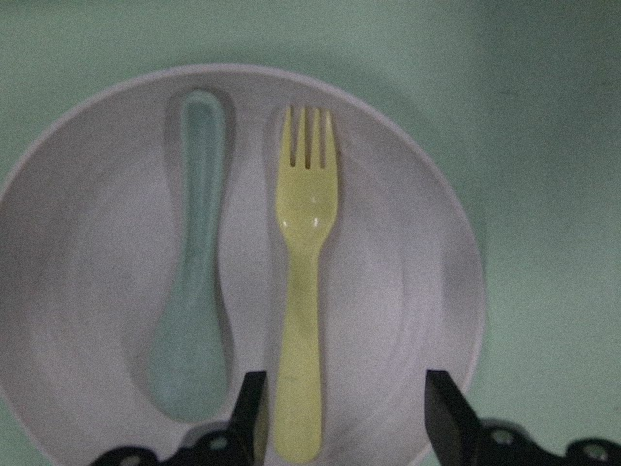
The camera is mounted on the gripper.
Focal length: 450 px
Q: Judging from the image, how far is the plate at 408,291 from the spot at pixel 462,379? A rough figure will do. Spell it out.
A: Four centimetres
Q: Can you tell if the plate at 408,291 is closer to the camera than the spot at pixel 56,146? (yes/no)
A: No
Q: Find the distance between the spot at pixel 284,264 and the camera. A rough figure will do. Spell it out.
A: Twenty centimetres
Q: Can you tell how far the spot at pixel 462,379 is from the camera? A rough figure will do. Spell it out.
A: Nineteen centimetres
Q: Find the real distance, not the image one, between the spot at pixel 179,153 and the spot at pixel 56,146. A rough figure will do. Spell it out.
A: Four centimetres
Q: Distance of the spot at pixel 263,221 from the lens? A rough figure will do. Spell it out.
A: Nineteen centimetres
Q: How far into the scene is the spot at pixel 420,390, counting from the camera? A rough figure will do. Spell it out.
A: Twenty centimetres
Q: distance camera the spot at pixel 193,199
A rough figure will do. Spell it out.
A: Eighteen centimetres
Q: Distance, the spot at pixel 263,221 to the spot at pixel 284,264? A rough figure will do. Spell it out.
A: Two centimetres
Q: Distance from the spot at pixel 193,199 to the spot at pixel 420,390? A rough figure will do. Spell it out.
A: Thirteen centimetres
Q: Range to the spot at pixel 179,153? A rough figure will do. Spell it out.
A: Eighteen centimetres
